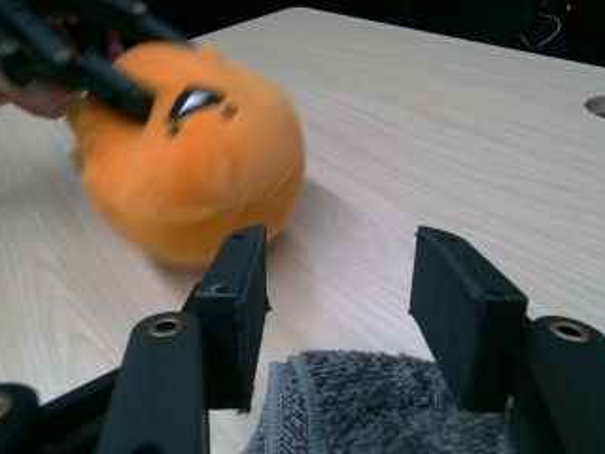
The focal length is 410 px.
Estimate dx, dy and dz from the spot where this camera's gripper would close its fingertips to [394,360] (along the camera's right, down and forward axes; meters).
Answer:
(0.029, 0.048, 0.056)

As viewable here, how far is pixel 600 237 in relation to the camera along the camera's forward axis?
9.74 inches

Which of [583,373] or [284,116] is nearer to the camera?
[583,373]

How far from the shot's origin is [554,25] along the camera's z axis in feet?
5.205

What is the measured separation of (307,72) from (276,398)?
0.419 m

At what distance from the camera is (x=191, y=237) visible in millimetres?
205

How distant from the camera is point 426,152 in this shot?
0.336 meters

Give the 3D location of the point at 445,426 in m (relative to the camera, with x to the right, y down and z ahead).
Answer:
(0.053, 0.074, 0.152)

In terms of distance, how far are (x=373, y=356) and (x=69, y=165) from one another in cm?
34.3

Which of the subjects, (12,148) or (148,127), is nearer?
(148,127)

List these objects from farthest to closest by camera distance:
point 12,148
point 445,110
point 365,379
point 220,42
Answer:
1. point 220,42
2. point 12,148
3. point 445,110
4. point 365,379

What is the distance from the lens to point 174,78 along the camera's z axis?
203 millimetres

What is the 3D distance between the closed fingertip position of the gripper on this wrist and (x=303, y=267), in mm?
142

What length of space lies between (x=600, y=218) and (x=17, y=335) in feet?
1.183

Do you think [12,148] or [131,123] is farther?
[12,148]

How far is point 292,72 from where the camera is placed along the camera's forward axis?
1.638 feet

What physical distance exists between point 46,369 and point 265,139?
6.63 inches

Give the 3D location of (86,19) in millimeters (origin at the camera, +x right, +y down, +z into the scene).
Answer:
(-129, -124, 243)

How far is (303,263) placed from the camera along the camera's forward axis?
256mm

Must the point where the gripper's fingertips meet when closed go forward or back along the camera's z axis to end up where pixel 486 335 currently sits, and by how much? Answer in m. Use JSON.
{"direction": "back", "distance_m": 0.041}

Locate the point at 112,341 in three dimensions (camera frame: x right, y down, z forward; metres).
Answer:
(-0.105, 0.063, 0.226)

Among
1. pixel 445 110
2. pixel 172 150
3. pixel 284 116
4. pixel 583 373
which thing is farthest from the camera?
pixel 445 110

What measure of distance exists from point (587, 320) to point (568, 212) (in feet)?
0.285

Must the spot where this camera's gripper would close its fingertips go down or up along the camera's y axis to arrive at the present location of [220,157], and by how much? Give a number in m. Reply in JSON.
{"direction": "up", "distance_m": 0.039}

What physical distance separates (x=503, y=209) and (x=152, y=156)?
22.3cm

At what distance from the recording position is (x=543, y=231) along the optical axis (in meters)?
0.256

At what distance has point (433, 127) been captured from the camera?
14.35 inches
